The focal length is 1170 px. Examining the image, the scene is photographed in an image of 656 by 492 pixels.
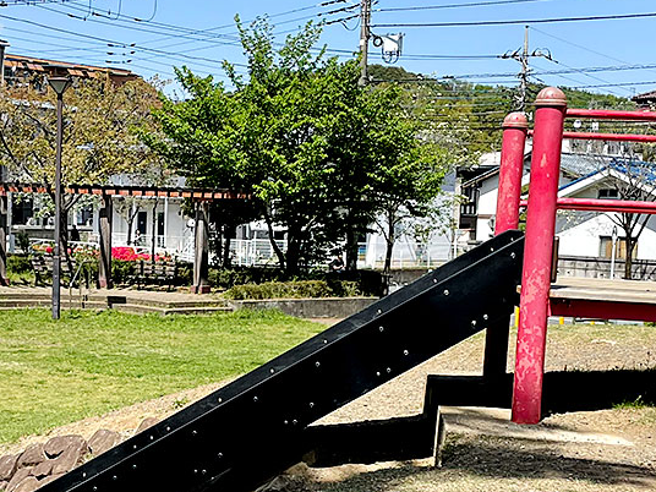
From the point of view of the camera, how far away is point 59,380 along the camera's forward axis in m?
14.0

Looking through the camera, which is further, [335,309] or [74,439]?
[335,309]

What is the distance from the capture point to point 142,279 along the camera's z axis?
90.5ft

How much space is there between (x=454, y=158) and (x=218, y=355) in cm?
2464

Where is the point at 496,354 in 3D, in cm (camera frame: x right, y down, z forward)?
(89, 58, 633)

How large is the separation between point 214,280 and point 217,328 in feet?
19.1

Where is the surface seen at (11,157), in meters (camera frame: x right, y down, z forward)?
(-8.57, -2.41, 31.40)

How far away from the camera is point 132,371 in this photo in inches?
584

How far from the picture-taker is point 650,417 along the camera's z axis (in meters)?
6.33

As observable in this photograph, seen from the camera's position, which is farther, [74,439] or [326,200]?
[326,200]

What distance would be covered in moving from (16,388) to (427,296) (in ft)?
29.3

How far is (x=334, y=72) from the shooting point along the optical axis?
27.5m

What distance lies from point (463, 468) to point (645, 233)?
109ft

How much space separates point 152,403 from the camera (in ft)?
30.5

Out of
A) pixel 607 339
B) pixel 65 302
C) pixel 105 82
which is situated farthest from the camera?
pixel 105 82

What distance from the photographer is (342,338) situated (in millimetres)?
4981

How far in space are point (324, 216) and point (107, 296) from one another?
5.70m

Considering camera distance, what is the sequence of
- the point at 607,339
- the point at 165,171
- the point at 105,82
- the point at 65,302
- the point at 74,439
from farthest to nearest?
1. the point at 105,82
2. the point at 165,171
3. the point at 65,302
4. the point at 607,339
5. the point at 74,439

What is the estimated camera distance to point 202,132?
2720 centimetres

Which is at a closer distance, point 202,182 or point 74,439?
point 74,439

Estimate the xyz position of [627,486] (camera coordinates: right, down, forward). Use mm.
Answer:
(1232, 1000, 4943)

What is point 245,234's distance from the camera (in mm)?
42408

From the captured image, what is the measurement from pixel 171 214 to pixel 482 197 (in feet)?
37.3
